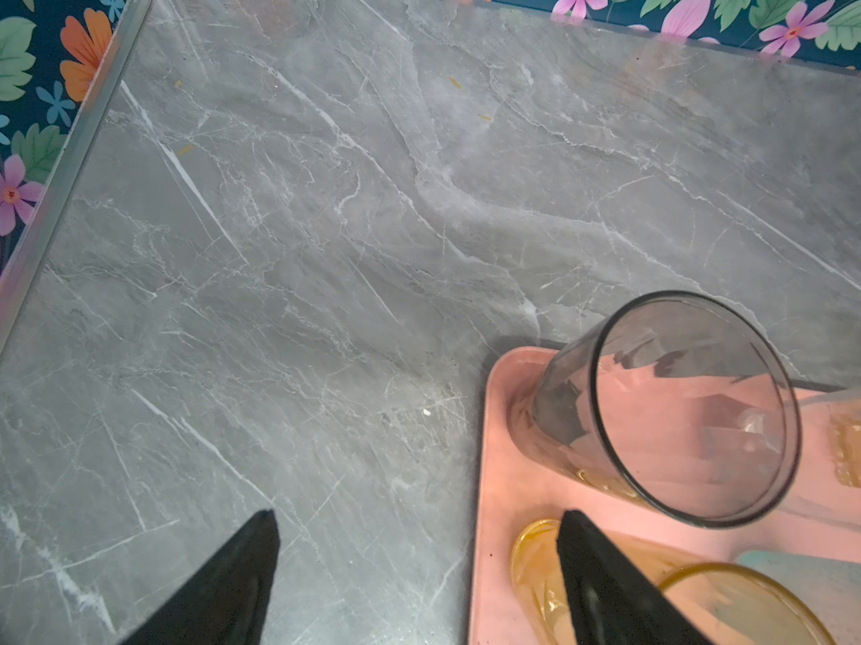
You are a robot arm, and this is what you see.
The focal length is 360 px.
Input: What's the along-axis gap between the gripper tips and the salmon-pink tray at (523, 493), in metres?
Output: 0.117 metres.
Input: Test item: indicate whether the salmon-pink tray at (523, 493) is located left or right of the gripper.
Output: Right.
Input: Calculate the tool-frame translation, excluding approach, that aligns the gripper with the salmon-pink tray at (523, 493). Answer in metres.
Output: 0.073 metres right; 0.127 metres down.
